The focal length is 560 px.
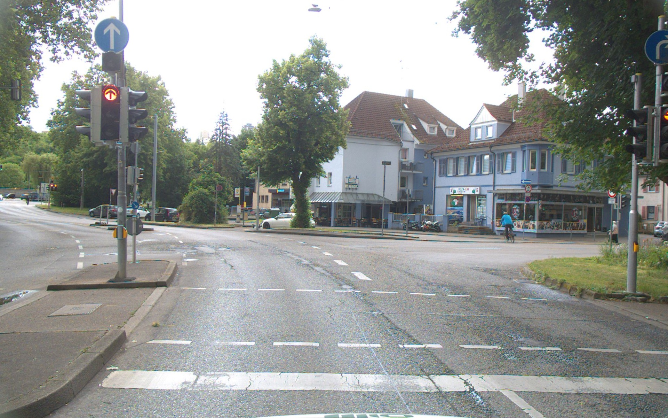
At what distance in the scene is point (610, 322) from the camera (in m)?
8.31

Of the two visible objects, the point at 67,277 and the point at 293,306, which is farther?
the point at 67,277

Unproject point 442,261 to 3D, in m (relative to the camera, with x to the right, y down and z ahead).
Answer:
(3.29, 1.69, 17.99)

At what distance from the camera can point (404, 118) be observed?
62.9 m

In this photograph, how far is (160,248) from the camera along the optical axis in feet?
63.4

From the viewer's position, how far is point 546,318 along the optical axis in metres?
8.31

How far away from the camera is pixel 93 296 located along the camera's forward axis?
926 cm

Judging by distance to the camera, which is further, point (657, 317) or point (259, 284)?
point (259, 284)

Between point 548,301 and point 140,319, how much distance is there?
23.0ft

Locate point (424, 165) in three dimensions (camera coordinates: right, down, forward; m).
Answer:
(9.35, -4.13, 61.39)

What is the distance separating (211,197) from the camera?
43531 mm

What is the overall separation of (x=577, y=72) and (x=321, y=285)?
10.6m

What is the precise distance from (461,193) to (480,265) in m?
34.8

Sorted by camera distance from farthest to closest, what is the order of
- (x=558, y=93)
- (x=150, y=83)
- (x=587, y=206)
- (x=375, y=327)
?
(x=150, y=83), (x=587, y=206), (x=558, y=93), (x=375, y=327)

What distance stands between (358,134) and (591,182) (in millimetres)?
42175

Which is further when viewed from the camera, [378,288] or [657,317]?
[378,288]

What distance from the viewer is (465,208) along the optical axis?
5097 centimetres

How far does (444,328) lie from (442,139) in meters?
56.7

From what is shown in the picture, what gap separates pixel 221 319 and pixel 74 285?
4.13 meters

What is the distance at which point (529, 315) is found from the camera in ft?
27.9

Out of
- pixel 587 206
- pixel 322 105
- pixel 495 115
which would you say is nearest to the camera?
pixel 322 105

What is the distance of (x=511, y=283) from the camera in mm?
12530

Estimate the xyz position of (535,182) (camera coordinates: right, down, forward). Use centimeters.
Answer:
(1525, -169, 4362)
